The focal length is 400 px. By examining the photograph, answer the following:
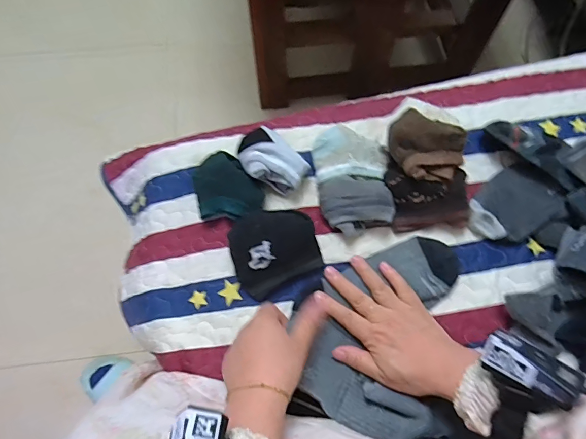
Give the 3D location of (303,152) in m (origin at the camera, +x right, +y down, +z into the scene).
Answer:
(0.013, -0.081, 0.484)

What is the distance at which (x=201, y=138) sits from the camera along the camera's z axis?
513 millimetres

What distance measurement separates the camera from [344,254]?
465 mm

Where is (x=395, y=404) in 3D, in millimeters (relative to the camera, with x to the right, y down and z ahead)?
(105, 189, 402)

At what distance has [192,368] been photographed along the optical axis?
443mm

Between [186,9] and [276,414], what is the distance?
123.3cm

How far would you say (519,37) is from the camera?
44.12 inches

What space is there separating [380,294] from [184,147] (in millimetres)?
296

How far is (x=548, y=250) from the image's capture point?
0.448 m

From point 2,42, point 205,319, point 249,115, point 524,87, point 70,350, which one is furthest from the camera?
point 2,42

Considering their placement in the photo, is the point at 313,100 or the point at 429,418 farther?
the point at 313,100

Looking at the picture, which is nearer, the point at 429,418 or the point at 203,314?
the point at 429,418

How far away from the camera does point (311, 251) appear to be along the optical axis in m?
0.447

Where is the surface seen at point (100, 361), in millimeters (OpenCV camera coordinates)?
(-385, 284, 810)

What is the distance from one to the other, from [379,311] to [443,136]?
0.198 metres

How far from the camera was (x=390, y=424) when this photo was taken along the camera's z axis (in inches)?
15.49

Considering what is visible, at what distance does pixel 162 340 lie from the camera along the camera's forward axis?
0.448 meters

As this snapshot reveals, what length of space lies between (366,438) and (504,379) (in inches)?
5.48

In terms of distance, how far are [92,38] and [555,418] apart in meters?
1.381

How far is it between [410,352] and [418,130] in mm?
231

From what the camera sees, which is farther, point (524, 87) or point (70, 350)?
point (70, 350)

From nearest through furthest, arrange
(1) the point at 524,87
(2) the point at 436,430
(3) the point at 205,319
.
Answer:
(2) the point at 436,430 < (3) the point at 205,319 < (1) the point at 524,87

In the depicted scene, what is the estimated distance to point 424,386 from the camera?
382 millimetres
